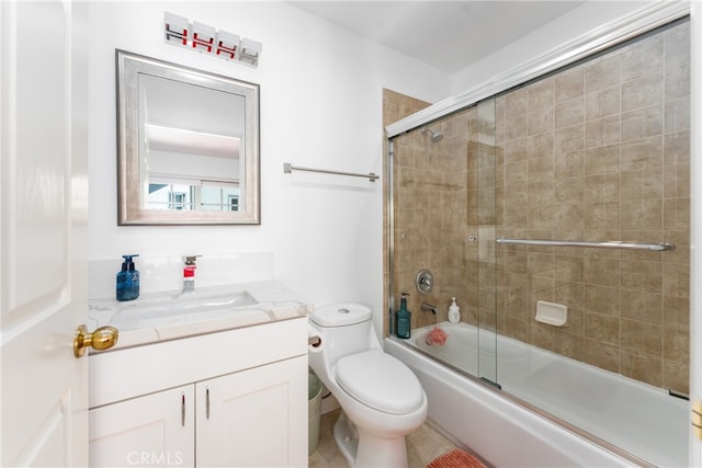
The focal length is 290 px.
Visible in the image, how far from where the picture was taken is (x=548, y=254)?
183cm

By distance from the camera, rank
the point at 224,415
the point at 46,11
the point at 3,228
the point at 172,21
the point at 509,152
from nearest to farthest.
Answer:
the point at 3,228, the point at 46,11, the point at 224,415, the point at 172,21, the point at 509,152

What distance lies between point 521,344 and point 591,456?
2.76 feet

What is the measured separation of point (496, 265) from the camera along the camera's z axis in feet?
6.26

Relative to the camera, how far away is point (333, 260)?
181 cm

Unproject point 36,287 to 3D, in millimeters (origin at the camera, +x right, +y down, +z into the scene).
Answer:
(-442, 76, 411)

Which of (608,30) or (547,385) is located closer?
(608,30)

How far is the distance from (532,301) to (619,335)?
0.43 meters

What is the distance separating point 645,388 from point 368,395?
55.3 inches

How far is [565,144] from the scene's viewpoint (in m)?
1.76

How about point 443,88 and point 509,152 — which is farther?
point 443,88

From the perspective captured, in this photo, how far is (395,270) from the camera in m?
2.04

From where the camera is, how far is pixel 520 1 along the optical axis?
1654 millimetres

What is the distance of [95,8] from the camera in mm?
1203

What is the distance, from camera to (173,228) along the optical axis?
135cm

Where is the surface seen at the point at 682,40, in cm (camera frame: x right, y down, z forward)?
(120, -70, 106)

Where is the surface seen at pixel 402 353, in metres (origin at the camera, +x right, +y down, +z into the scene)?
(0.33, 0.78, 1.90)

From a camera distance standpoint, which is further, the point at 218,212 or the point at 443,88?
the point at 443,88

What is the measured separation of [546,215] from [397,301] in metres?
1.10

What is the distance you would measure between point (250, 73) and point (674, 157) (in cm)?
208

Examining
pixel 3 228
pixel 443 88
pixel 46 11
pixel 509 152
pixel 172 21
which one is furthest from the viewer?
pixel 443 88

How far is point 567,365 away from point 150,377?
2.08 m

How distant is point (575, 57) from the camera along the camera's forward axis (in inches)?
46.1
